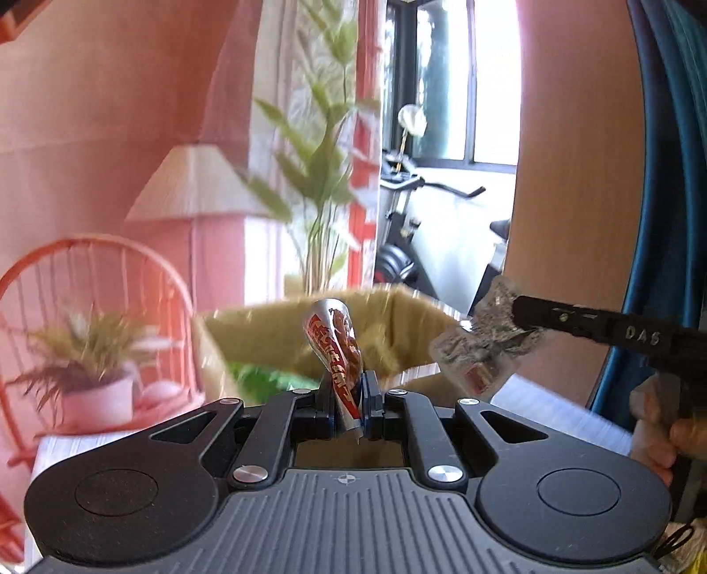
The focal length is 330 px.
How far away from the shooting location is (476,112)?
1.49 metres

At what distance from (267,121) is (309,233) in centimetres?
25.6

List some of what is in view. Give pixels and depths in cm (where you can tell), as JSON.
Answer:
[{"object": "red-lettered foil packet", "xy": [334, 349]}, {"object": "open cardboard box", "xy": [273, 330], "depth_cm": 40.5}, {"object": "clear wrapper", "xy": [484, 342]}]

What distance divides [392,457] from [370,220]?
2.142 ft

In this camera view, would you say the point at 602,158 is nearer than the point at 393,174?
Yes

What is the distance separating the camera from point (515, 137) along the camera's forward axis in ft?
4.35

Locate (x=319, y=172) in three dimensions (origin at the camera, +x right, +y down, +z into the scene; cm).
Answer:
(-6.0, -26.8, 66.6)

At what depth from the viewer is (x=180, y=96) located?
40.6 centimetres

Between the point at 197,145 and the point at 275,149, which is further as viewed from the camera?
the point at 275,149

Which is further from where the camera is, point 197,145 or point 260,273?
point 260,273

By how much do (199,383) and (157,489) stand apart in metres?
0.62

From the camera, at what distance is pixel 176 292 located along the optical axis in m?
0.51

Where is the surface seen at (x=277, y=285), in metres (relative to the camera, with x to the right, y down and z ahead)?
(-0.146, -0.027, 0.677)

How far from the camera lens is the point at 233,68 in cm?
45.1

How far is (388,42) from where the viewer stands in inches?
68.13

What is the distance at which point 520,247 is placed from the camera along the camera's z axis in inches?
26.04

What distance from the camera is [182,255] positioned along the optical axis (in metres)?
0.50

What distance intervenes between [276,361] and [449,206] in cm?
141.2
